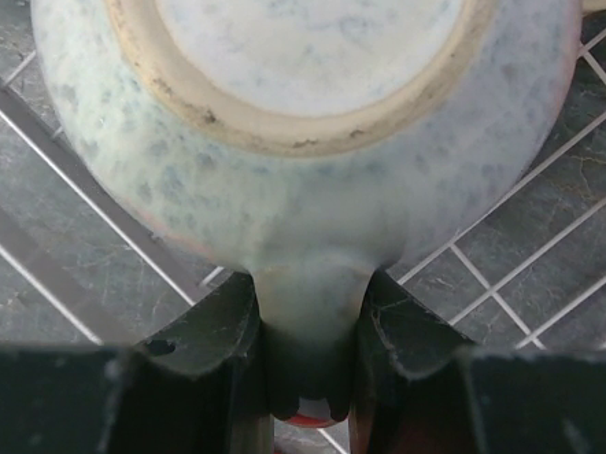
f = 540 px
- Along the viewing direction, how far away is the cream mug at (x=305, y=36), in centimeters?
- 6.5 cm.
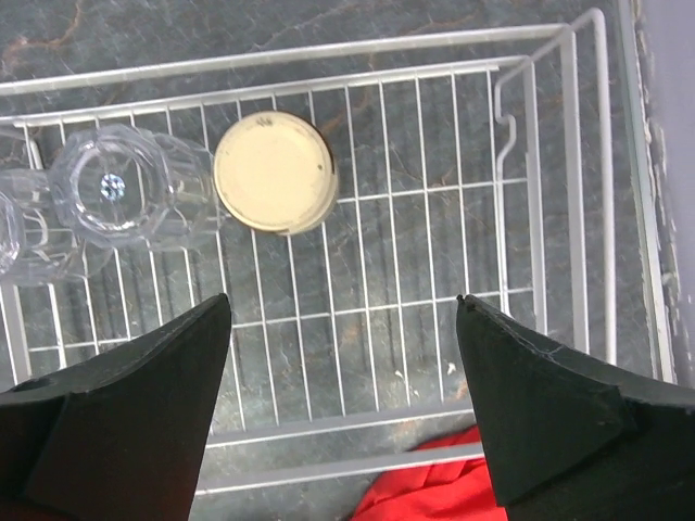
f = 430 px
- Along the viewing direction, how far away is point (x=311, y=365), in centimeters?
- 37.7 cm.
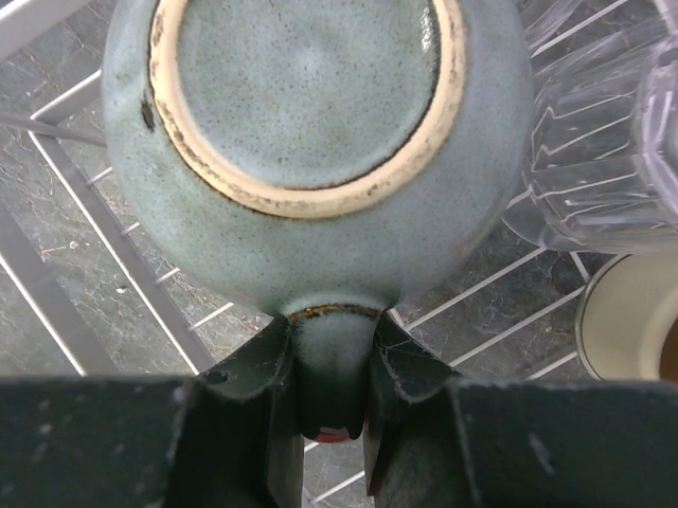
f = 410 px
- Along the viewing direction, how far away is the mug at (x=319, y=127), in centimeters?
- 6.8 cm.
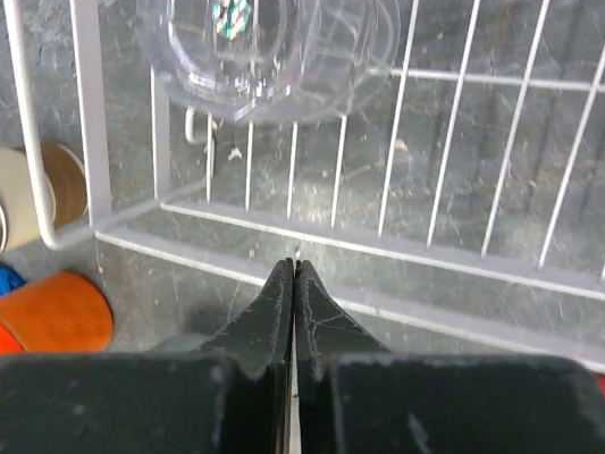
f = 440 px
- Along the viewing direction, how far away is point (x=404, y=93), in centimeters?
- 25.2 cm.
